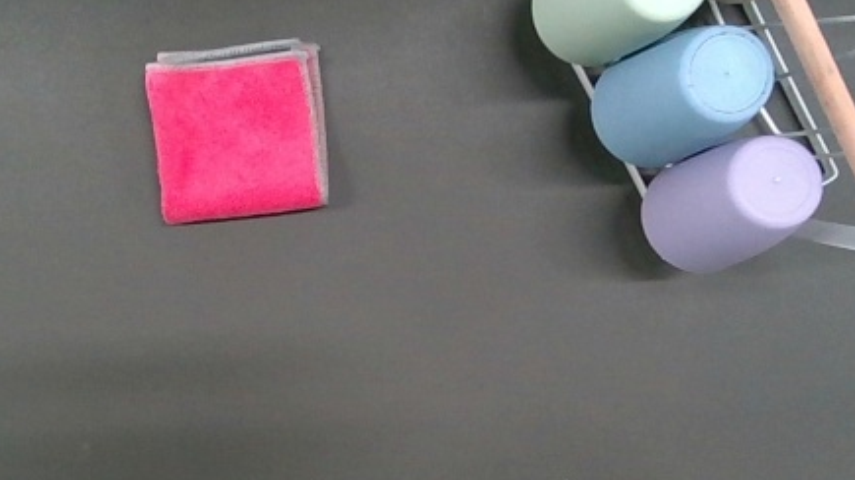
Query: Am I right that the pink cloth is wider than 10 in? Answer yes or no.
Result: no
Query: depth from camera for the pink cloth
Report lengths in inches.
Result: The pink cloth has a depth from the camera of 21.3 in.
